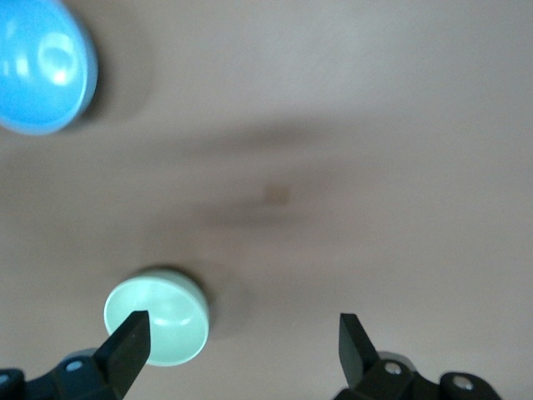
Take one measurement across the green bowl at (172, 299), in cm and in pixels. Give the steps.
True span ≈ 12.8 cm
Edges: (121, 283), (202, 348)
Span in pixels = √((202 − 121)² + (348 − 283)²) = 104 px
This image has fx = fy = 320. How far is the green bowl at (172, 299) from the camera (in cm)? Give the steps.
Distance from the camera = focal length × true span / span in pixels = 320 × 12.8 / 104 = 39.4 cm
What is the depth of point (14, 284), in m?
0.462
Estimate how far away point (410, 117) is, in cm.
34.6
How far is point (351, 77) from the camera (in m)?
0.338
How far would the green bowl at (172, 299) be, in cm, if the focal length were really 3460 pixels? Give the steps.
Distance from the camera = focal length × true span / span in pixels = 3460 × 12.8 / 104 = 425.8 cm
